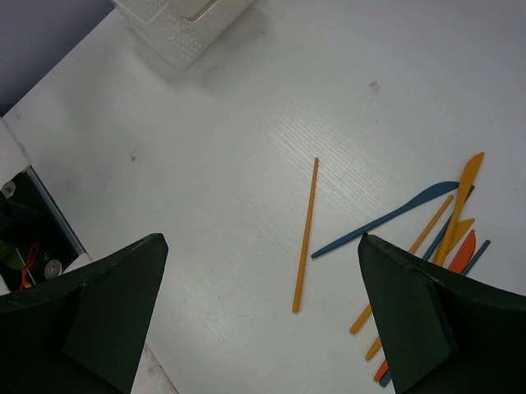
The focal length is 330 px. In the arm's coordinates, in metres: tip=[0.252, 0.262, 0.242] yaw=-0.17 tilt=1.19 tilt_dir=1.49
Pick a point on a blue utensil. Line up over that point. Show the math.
Blue utensil: at (442, 188)
Spot straight below the gripper: (312, 278)
Gap right in the image ≈ 0.151 m
Gap up in the image ≈ 0.095 m
Image right, in the arm's axes = (cos(yaw), sin(yaw)) = (cos(-0.17), sin(-0.17)) = (0.986, -0.169)
Image up, in the arm's axes = (-sin(yaw), cos(yaw)) = (0.169, 0.986)
Move = gap right × image right + gap up × image up = 0.151 × (0.986, -0.169) + 0.095 × (0.169, 0.986) = (0.165, 0.068) m
Target = tip + move = (0.252, 0.262) + (0.165, 0.068) = (0.417, 0.330) m
Length of the move = √(0.165² + 0.068²) = 0.178 m
Lined up already (within 0.02 m)? 0.178 ≥ 0.02, so no
